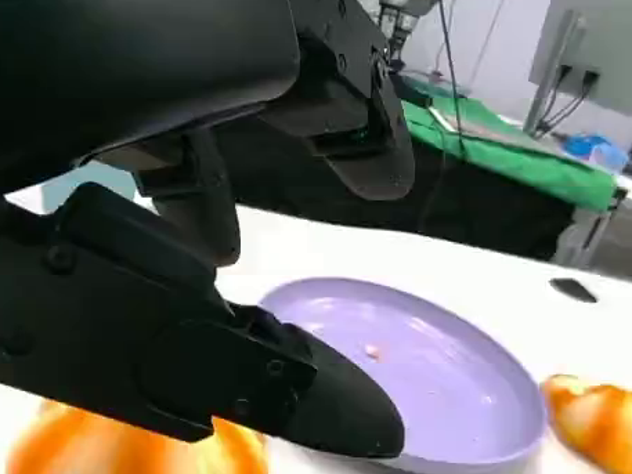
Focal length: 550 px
Prompt: How far does the camera sit from the lilac plate located at (481, 402)? Use a full sentence.
Response: The depth at the lilac plate located at (481, 402) is 372 mm.

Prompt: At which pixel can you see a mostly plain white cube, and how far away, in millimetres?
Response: This photo doesn't show any mostly plain white cube.

